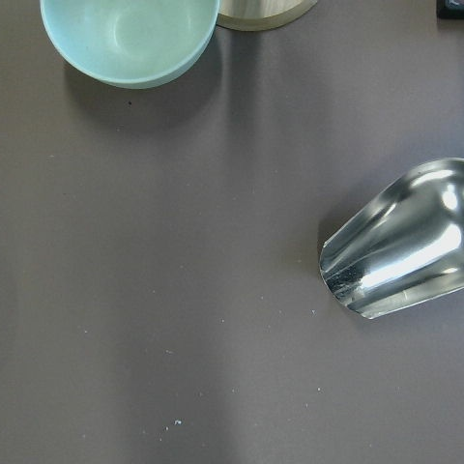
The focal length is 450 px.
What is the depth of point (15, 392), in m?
0.372
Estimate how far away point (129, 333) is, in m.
0.372
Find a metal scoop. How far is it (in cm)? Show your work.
Position in the image: (438, 231)
Endpoints: (419, 166), (460, 287)
Size in pixels = √((460 − 419)² + (287 − 166)²) = 128 px
True size ≈ 9.7 cm
Depth = focal length × true size / size in pixels = 450 × 9.7 / 128 = 34.1 cm
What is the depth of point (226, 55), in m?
0.383
